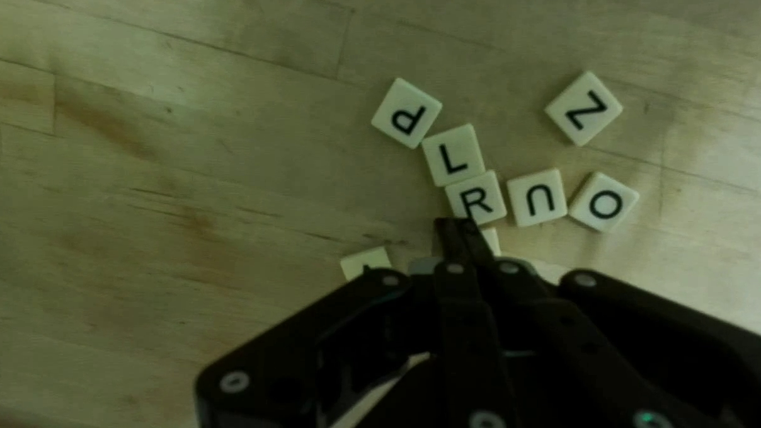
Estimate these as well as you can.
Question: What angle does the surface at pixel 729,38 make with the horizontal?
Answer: 0 deg

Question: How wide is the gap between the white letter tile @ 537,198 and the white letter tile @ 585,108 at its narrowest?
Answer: 11 mm

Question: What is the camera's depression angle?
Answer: 69 deg

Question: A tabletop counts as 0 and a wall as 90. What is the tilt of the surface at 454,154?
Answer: 2 deg

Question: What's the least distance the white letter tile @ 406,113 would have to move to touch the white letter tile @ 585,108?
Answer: 36 mm

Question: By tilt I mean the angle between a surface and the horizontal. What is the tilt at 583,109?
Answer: 0 deg

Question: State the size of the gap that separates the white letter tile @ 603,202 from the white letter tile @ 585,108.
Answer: 13 mm

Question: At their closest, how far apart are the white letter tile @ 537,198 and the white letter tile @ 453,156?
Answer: 10 mm

